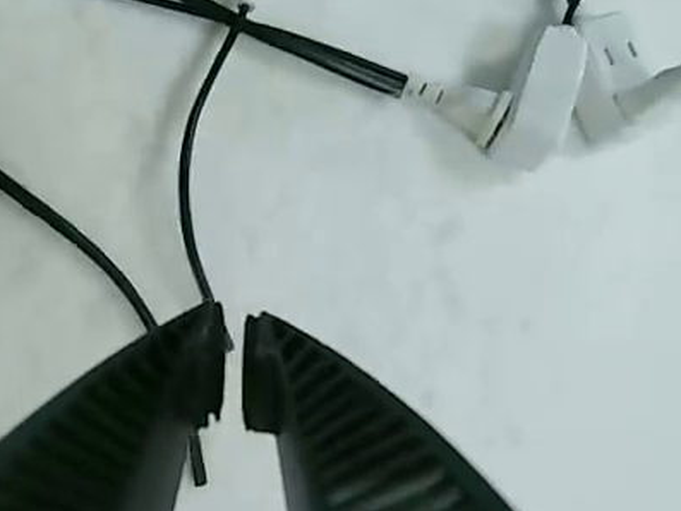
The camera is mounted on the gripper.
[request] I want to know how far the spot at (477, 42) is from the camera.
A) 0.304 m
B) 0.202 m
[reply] A
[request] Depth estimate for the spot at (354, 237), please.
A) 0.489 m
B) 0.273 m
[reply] B
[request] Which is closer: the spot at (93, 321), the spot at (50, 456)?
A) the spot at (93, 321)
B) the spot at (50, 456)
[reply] B
